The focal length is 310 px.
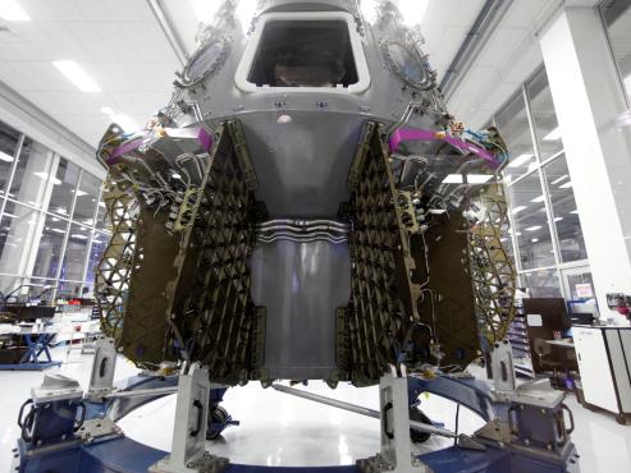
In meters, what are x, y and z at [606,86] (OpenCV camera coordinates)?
(5.38, -2.79, 5.83)

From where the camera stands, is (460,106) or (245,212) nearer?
(245,212)

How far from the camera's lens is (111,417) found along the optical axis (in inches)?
84.1

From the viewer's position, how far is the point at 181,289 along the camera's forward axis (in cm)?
148

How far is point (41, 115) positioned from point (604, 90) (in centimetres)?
1536

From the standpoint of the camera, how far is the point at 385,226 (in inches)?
65.8

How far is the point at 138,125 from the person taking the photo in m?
11.1

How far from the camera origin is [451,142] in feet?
6.29

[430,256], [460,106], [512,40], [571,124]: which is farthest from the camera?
[460,106]

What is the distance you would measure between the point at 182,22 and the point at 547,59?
7.93 metres

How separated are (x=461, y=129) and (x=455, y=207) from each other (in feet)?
2.04

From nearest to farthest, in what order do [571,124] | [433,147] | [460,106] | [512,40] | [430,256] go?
[433,147] < [430,256] < [571,124] < [512,40] < [460,106]

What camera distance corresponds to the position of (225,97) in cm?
195

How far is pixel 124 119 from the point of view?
1061 cm

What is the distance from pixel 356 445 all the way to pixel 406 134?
3.23m

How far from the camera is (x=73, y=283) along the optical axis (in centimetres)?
1259

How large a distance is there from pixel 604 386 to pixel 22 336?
40.4 feet

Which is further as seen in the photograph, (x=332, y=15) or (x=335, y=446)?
(x=335, y=446)

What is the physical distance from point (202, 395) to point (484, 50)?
9057 mm

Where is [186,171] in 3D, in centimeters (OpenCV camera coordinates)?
(-93, -46, 222)

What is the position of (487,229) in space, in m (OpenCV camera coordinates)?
(1.59, -0.07, 2.92)

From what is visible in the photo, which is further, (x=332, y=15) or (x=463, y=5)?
(x=463, y=5)

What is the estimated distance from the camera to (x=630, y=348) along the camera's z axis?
476 centimetres
